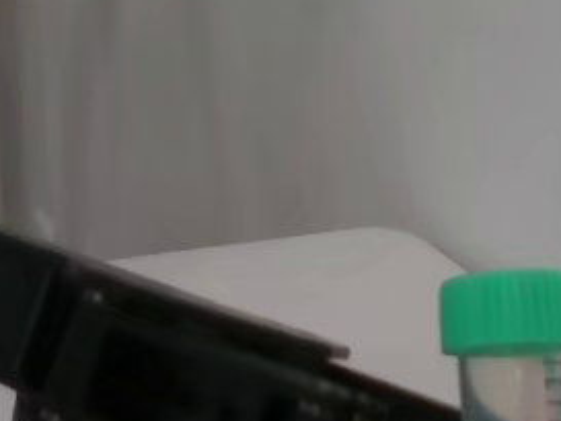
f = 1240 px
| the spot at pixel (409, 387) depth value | 23.0 inches |
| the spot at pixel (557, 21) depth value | 24.4 inches |
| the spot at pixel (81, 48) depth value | 49.9 inches |
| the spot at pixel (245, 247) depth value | 28.0 inches |
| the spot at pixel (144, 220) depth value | 46.0 inches |
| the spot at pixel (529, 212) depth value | 26.0 inches |
